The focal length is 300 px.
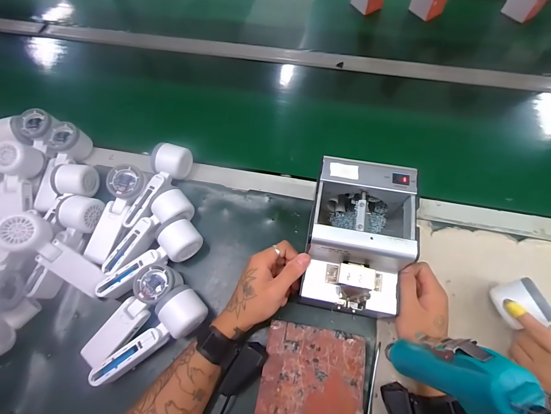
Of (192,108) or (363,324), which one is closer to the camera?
(363,324)

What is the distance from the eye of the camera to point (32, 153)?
49.8 cm

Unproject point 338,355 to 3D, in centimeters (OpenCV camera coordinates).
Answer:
(8.3, 19.5, 38.8)

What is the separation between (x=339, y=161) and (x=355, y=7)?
1.947 ft

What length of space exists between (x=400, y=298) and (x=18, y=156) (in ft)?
2.027

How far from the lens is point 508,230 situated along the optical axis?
482 mm

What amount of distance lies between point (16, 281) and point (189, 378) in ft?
0.959

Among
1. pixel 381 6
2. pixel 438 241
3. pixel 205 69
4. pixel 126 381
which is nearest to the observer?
pixel 126 381

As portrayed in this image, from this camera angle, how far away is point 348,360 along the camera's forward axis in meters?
0.385

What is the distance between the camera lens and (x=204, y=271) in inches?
19.03

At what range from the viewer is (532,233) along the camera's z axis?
477mm

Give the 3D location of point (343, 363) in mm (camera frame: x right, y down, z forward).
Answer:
(89, 203, 384)

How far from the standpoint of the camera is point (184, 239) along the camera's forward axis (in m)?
0.449

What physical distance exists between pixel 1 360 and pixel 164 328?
237mm

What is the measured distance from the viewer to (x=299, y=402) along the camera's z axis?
36.8 centimetres

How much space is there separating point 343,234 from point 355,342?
156mm

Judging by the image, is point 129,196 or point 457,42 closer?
point 129,196

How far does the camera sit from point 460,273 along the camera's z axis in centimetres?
46.2

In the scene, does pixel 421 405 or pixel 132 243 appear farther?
pixel 132 243

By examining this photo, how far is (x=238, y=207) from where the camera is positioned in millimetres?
513

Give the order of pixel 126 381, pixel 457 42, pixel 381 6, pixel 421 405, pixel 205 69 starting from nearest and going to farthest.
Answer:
pixel 421 405, pixel 126 381, pixel 381 6, pixel 457 42, pixel 205 69

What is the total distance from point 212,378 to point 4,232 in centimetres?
33.9

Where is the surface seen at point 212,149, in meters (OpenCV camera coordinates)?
(-0.258, -0.236, 1.220)
